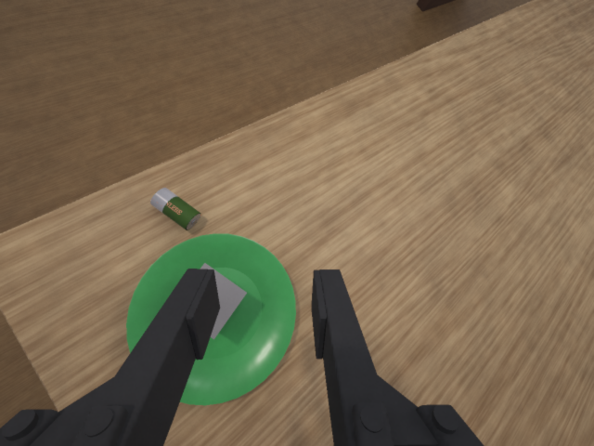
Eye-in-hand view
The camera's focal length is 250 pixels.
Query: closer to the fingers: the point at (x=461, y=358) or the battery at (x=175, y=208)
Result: battery at (x=175, y=208)
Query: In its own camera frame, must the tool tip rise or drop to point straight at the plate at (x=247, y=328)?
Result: down
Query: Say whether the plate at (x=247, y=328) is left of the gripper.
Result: Yes.
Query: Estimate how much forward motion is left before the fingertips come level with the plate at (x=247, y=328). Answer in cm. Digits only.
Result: 12.2
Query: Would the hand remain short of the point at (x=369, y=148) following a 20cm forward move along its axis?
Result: Yes.
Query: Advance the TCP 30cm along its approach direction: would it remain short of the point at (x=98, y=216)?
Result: No.
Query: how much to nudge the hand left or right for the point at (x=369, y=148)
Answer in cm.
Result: right 14.1
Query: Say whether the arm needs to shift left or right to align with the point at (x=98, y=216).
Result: left
